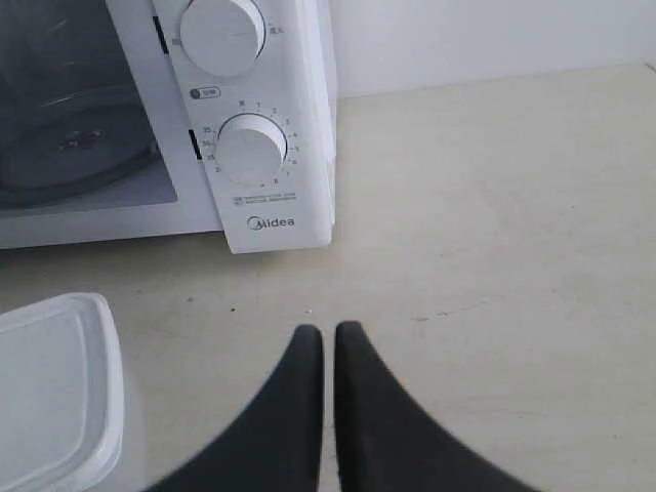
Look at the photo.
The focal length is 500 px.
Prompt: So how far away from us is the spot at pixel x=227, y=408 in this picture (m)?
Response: 0.306

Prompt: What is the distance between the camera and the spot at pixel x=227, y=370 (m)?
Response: 0.328

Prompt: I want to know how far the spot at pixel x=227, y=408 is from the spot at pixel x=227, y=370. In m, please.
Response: 0.028

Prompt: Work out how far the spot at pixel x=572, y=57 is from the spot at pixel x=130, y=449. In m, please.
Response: 0.621

